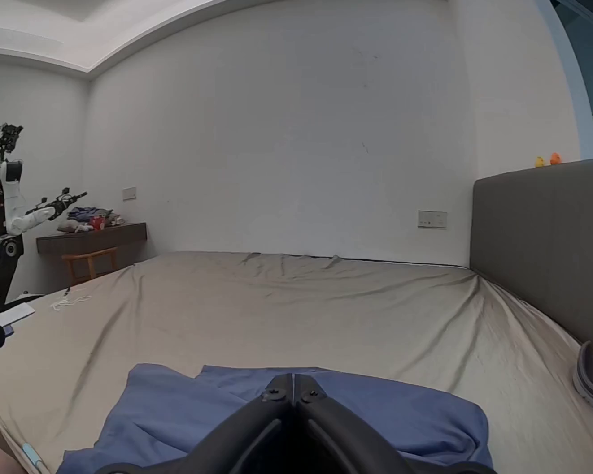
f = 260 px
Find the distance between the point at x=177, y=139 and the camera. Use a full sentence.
Measured from the camera, the point at x=177, y=139 is 5.3 feet away.
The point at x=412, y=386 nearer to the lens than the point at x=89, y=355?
Yes.
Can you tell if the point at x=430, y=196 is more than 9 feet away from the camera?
No.
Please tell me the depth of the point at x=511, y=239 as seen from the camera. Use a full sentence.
The point at x=511, y=239 appears at a camera distance of 2.6 feet.
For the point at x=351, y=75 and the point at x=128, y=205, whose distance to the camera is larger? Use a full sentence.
Of the pair the point at x=351, y=75 and the point at x=128, y=205, the one farther out is the point at x=128, y=205.
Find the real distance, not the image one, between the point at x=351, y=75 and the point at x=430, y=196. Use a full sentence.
The straight-line distance between the point at x=351, y=75 and the point at x=430, y=196 is 2.8 feet.
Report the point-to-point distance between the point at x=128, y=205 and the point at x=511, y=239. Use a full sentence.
A string stretched from the point at x=128, y=205 to the point at x=511, y=239 would measure 8.1 feet.
